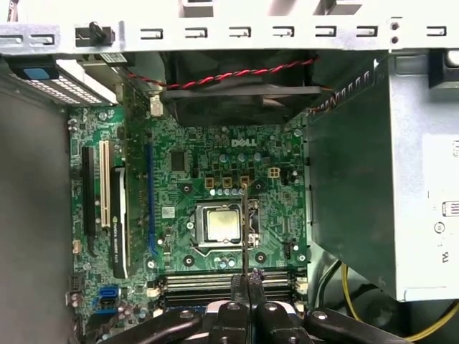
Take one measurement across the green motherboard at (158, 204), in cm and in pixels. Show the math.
Real size ≈ 24.3 cm
Opposite edges: (72, 204), (305, 204)
Size in the image = 305 - 72 = 233 px
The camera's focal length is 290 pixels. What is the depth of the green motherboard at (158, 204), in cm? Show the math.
Distance from the camera = focal length · real size / size in the image = 290 · 24.3 / 233 = 30.2 cm
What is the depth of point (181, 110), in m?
0.202
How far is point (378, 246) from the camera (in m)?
0.177
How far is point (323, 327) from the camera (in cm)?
10.1
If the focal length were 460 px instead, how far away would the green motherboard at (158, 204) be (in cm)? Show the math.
Distance from the camera = focal length · real size / size in the image = 460 · 24.3 / 233 = 48.0 cm
